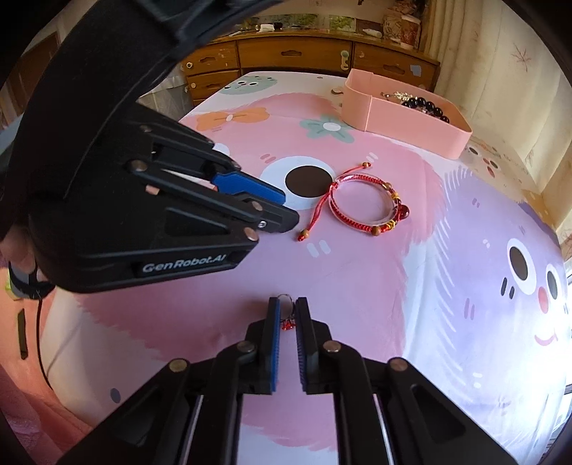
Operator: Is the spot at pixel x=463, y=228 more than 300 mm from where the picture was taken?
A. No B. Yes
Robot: A.
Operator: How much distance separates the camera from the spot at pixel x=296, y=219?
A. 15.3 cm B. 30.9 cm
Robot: A.
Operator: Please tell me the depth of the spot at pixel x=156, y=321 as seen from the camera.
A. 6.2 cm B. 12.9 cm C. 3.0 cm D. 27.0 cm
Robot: B.
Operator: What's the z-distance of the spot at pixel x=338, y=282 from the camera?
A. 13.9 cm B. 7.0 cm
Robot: A.
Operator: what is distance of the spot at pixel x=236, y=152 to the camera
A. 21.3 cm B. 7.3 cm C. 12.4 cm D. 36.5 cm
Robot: A.
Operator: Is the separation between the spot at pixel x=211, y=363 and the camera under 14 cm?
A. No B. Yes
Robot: B.
